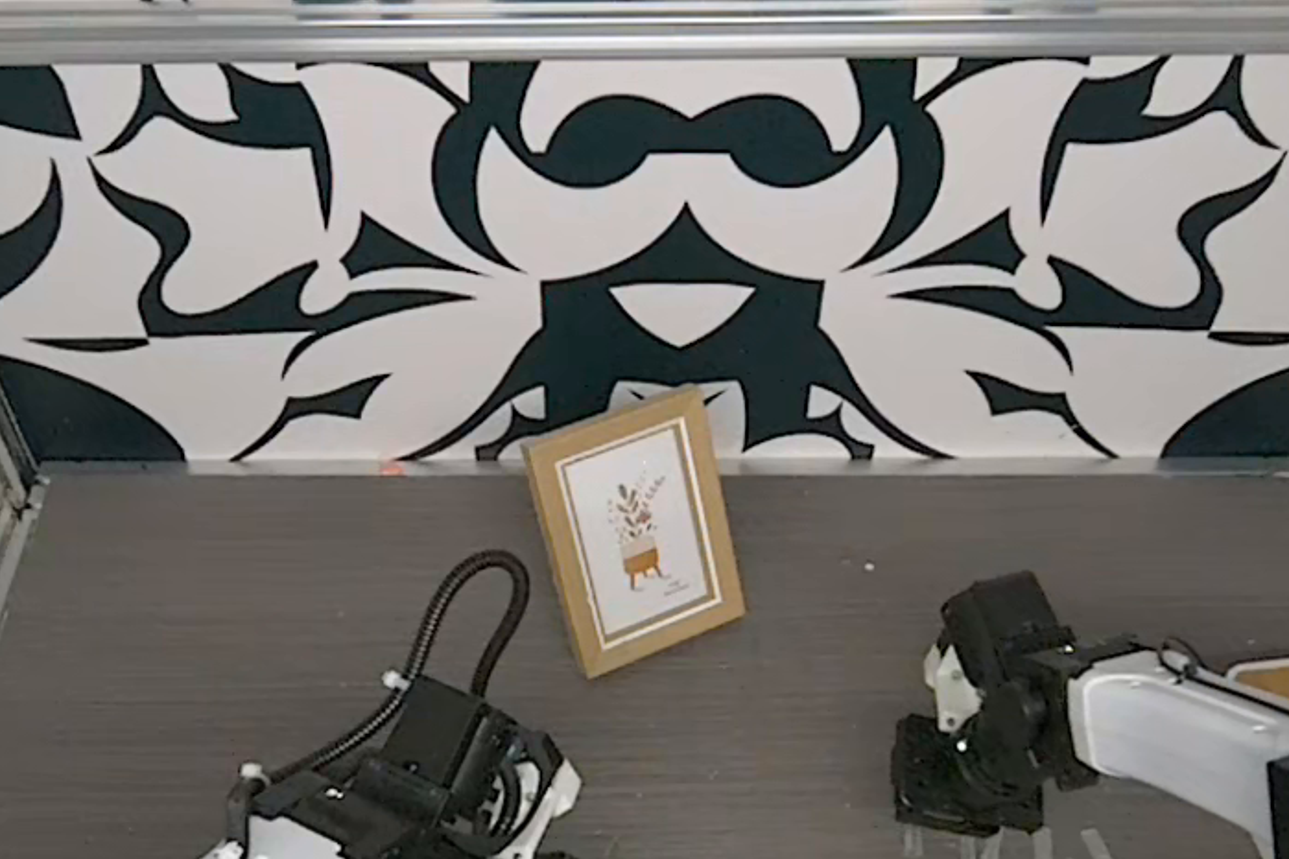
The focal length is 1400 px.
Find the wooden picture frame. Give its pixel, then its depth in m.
(631, 513), 1.062 m
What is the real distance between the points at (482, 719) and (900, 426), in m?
0.653
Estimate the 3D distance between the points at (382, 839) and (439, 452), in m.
0.680
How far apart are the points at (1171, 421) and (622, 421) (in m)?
0.536
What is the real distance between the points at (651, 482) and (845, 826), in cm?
29.3
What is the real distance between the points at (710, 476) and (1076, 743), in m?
0.405
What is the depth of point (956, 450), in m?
1.265
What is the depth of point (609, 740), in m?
1.067
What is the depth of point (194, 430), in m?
1.245
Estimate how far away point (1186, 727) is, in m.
0.656
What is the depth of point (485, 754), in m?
0.731
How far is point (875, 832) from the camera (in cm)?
100.5
